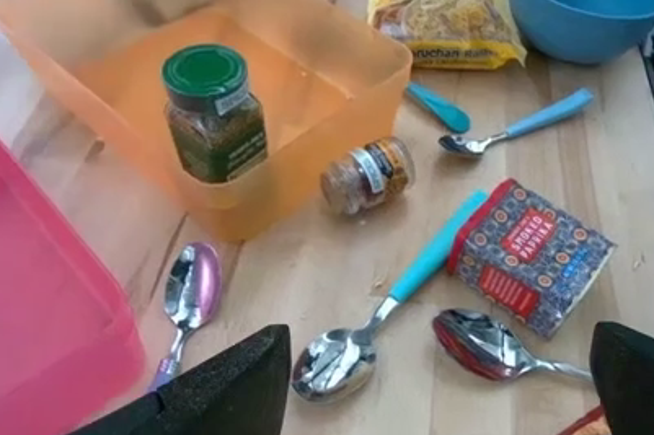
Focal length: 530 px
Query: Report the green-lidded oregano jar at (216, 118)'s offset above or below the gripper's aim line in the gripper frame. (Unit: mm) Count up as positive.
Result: 26
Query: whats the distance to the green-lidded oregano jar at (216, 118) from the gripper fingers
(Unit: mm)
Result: 224
